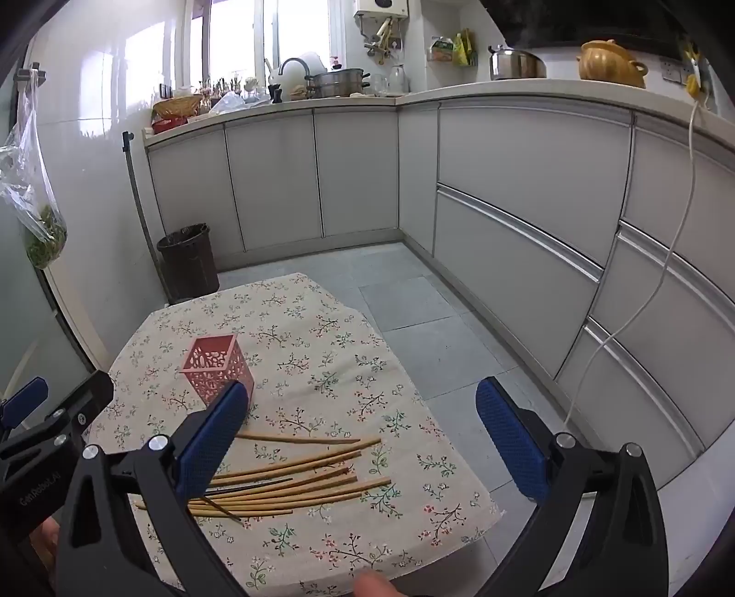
> What's the distance to the spot at pixel 381,244 from the camera position?
The camera is 1.534 metres from the spot at pixel 381,244.
> Estimate the distance between the camera and the spot at pixel 440,71.
I'd estimate 1.204 metres.
> Which is further off, the spot at pixel 427,241 or the spot at pixel 259,398?
The spot at pixel 427,241 is deeper.
> What is the direct line distance between the spot at pixel 375,113 and the spot at pixel 385,115?
It's about 0.049 metres.
> Distance of the spot at pixel 385,115 from camera < 0.5 metres? Yes or no?
No.
> What distance separates the spot at pixel 200,363 from the camera?
Approximately 0.369 metres.
> depth of the spot at pixel 375,113
Roughly 1.119 metres.
> How far is the spot at pixel 200,363 away from the spot at pixel 427,241?
I get 1.059 metres.
